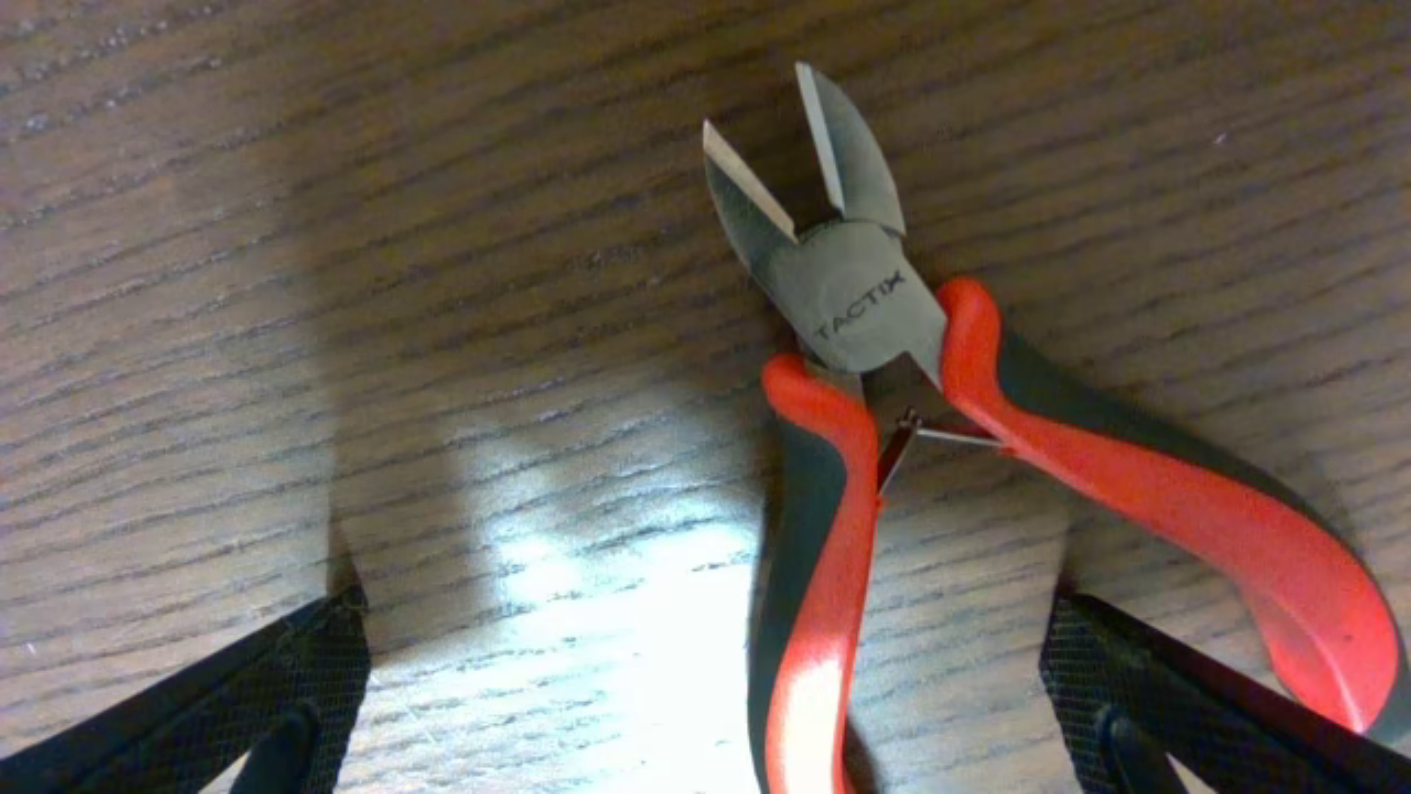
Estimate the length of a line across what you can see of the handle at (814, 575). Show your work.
Physical size ~ 1.2 cm
Opposite edges: (769, 574), (866, 578)
Apparent size = sqrt((866 - 769)**2 + (578 - 574)**2) = 97 px
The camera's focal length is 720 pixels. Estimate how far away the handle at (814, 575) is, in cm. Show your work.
Distance from the camera = focal length * physical size / apparent size = 720 * 1.2 / 97 = 8.9 cm
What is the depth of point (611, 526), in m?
0.091
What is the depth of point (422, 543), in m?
0.092
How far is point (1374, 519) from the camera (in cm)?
9.0
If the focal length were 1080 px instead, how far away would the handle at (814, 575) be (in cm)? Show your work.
Distance from the camera = focal length * physical size / apparent size = 1080 * 1.2 / 97 = 13.4 cm
